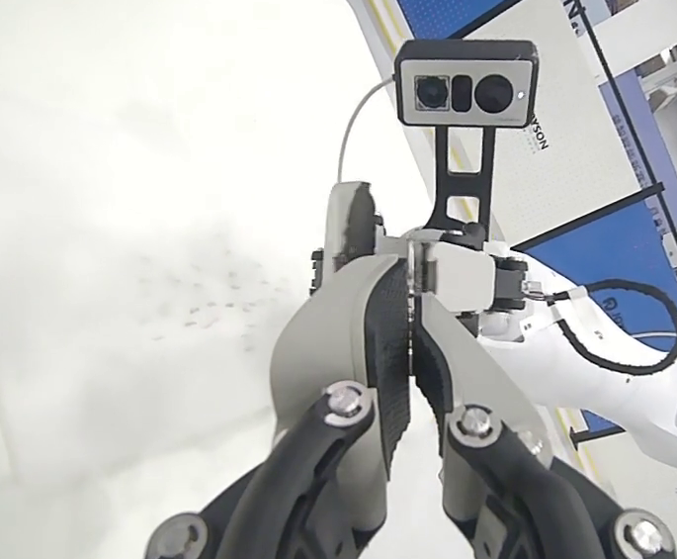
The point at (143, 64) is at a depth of 367 millimeters.
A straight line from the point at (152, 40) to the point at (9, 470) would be 308 millimeters long.
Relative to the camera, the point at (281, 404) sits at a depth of 99 millimeters.
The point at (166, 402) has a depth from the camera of 289 millimeters.
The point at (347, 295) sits 107 millimeters from the camera.
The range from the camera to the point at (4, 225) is 257 millimeters.
